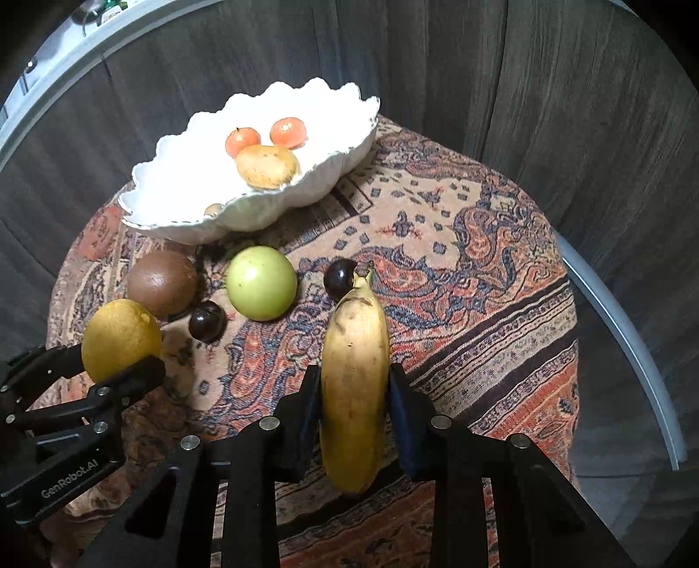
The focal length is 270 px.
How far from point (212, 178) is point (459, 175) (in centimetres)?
28.5

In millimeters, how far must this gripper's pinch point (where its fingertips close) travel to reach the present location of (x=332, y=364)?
25

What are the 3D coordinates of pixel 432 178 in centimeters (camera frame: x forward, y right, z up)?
(24.3, 7.9, 12.2)

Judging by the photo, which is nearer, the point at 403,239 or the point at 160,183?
the point at 403,239

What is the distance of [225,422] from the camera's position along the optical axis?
147mm

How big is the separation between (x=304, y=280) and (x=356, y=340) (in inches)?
3.90

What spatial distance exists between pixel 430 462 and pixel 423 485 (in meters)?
0.086

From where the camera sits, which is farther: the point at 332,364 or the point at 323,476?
the point at 323,476

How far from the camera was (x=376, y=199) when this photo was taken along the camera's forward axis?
0.224m

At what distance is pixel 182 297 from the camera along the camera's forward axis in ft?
0.568

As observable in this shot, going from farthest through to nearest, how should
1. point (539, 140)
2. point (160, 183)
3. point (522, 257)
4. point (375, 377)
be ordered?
1. point (160, 183)
2. point (539, 140)
3. point (522, 257)
4. point (375, 377)

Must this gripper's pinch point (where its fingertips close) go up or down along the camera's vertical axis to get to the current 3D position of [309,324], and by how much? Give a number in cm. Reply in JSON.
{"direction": "up", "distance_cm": 2.0}

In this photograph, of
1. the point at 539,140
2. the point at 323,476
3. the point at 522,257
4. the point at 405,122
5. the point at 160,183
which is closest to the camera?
the point at 323,476

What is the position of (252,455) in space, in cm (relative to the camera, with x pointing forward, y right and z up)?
(6.1, -2.7, -4.2)

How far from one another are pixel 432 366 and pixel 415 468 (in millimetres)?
101

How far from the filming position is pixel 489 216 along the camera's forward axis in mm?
212

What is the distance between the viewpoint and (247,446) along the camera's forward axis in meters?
0.063

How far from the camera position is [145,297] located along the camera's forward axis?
159 millimetres

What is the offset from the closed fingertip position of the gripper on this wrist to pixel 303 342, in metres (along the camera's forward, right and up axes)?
(0.042, -0.033, 0.009)

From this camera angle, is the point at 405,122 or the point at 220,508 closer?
the point at 220,508

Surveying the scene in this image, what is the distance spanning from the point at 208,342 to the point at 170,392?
50 millimetres

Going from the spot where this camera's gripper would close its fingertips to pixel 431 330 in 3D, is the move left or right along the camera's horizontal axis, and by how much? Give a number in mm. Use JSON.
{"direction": "right", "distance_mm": 49}

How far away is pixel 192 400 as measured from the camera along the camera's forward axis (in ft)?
0.504

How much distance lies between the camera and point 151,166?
231 mm

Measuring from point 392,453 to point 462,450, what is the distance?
8.5 cm

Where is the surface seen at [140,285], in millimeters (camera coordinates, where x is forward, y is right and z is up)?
(158, -161, 12)

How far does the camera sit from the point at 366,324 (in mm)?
113
